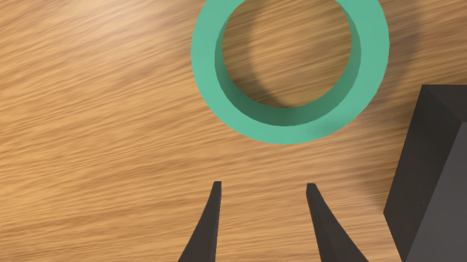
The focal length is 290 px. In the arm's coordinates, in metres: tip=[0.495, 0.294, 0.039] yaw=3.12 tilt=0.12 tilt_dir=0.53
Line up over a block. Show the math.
Block: at (455, 178)
Where the gripper would land: (268, 128)
Gap right in the picture ≈ 0.098 m
Gap up in the picture ≈ -0.009 m
Picture right, in the arm's axes = (cos(yaw), sin(yaw)) = (cos(3.12), sin(3.12)) = (-1.000, 0.022)
Picture up, in the arm's axes = (-sin(yaw), cos(yaw)) = (-0.022, -1.000)
Move = gap right × picture right + gap up × picture up = 0.098 × (-1.000, 0.022) + (-0.009) × (-0.022, -1.000) = (-0.098, 0.011) m
New position = tip + move = (0.495, 0.294) + (-0.098, 0.011) = (0.397, 0.305) m
Length of the move = √((-0.098)² + 0.011²) = 0.099 m
Lined up before moving (within 0.02 m)? 0.099 ≥ 0.02, so no
